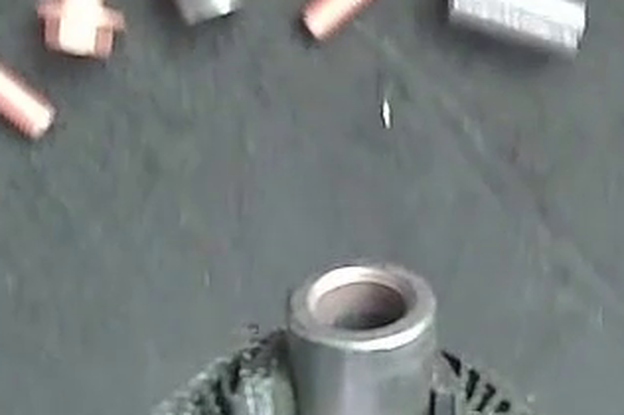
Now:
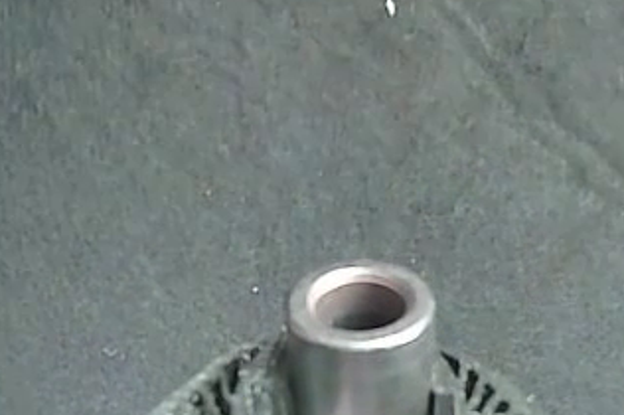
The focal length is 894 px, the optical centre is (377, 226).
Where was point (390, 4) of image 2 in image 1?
[386, 109]
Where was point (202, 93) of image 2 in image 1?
[204, 187]
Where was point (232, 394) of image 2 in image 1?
on the gripper
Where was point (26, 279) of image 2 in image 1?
[36, 350]
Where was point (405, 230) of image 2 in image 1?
hidden
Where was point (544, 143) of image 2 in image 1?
[529, 244]
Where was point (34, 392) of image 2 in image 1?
out of view
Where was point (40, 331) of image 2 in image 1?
[47, 396]
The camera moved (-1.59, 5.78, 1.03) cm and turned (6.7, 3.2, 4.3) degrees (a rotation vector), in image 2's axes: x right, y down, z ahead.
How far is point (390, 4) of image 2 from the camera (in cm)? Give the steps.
In image 1: (386, 109)
Lens distortion: small
Without the rotation = (386, 109) rotated by (-6.7, -3.2, -4.3) degrees = (331, 216)
Shift in y = 216 - 4 = 212 px
Pixels from centre = 216 - 226 = -10 px
Depth = (focal length * move down - pixels from centre * move ahead) / shift = (894 * 5.78 - (-10) * 1.03) / 212 = (5167.32 - (-10.3)) / 212 = 5177.62 / 212 = 24.4 cm
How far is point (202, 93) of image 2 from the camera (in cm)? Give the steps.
In image 1: (204, 187)
Lens distortion: small
Without the rotation = (204, 187) rotated by (-6.7, -3.2, -4.3) degrees = (153, 307)
Shift in y = 307 - 93 = 214 px
Pixels from centre = 307 - 226 = 81 px
Depth = (focal length * move down - pixels from centre * move ahead) / shift = (894 * 5.78 - 81 * 1.03) / 214 = (5167.32 - 83.43) / 214 = 5083.89 / 214 = 23.8 cm
